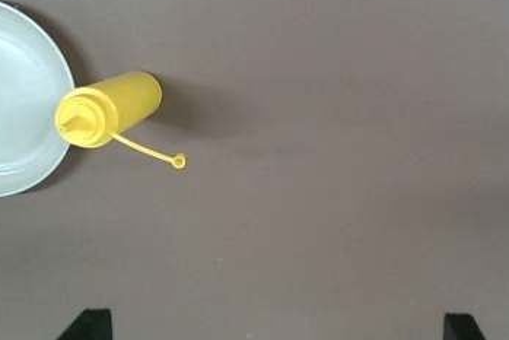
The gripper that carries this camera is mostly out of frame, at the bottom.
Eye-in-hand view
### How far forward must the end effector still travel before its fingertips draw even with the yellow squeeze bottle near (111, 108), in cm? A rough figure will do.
It's 28cm.

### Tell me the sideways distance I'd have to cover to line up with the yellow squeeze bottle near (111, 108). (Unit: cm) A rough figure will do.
Best guess: 15cm to the left.

